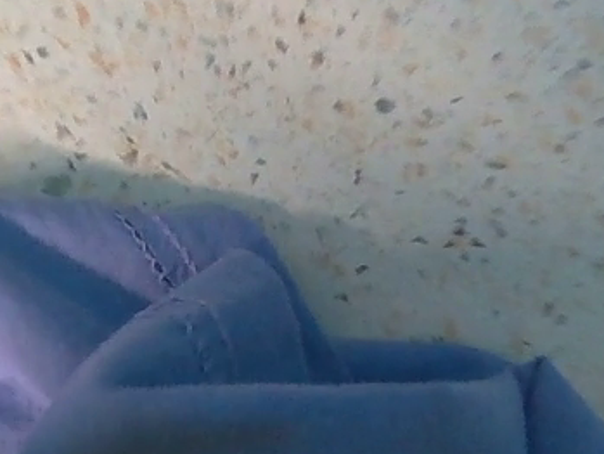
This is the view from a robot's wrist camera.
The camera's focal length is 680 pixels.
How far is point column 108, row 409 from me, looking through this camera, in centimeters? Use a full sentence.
Relative to the camera, point column 108, row 409 sits at a depth of 8.6cm.
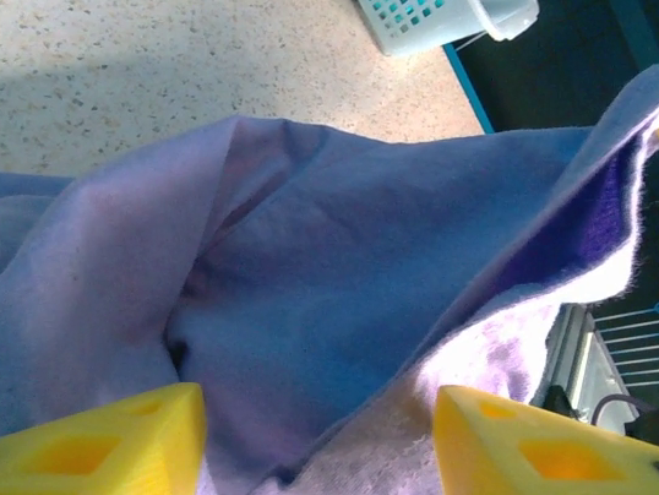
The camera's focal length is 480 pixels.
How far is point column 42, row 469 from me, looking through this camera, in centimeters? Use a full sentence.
Relative to the camera, point column 42, row 469 sits at a depth of 6.5cm.
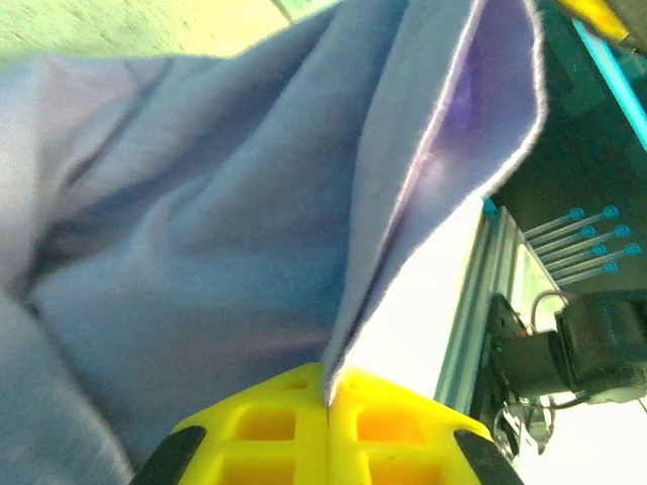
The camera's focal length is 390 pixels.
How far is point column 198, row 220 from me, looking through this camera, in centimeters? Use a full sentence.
Relative to the camera, point column 198, row 220 sits at a depth of 14.8cm.
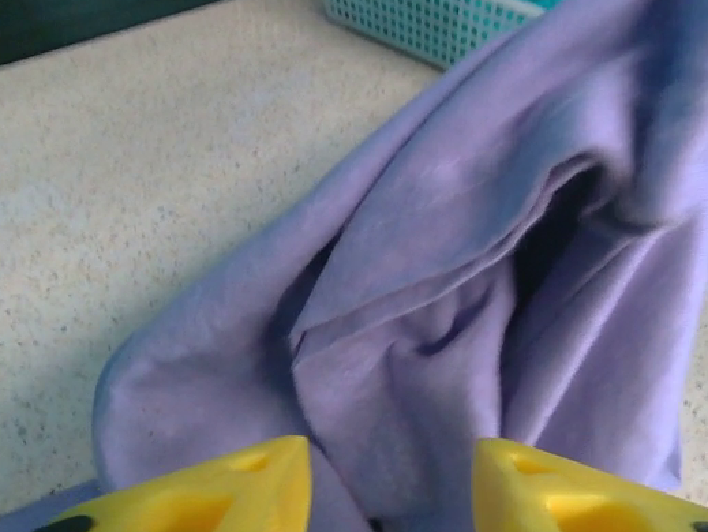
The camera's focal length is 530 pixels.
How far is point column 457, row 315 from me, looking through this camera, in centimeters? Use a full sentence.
Relative to the camera, point column 457, row 315 sits at a depth of 11.9cm.
